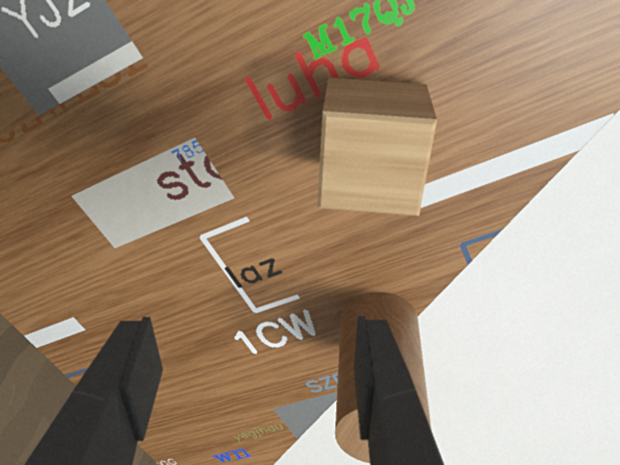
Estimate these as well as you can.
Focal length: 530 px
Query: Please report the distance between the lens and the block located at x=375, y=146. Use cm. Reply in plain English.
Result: The block located at x=375, y=146 lies at roughly 13.8 centimeters from the camera.
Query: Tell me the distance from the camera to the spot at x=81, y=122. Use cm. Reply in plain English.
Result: The spot at x=81, y=122 lies at roughly 17.3 centimeters from the camera.
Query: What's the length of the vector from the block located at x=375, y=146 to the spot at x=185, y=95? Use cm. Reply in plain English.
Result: From the block located at x=375, y=146 to the spot at x=185, y=95 it is 6.5 centimeters.
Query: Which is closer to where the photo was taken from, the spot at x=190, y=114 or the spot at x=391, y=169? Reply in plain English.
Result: Between the spot at x=190, y=114 and the spot at x=391, y=169, the one that comes first in depth is the spot at x=391, y=169.
